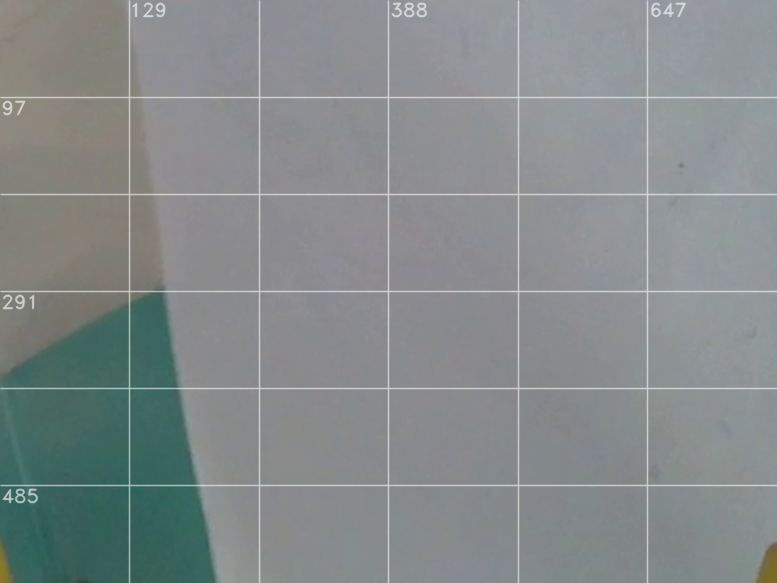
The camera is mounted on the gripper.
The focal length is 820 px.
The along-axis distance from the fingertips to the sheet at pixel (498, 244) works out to 10.5 cm.
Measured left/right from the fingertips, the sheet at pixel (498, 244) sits 2.8 cm right.
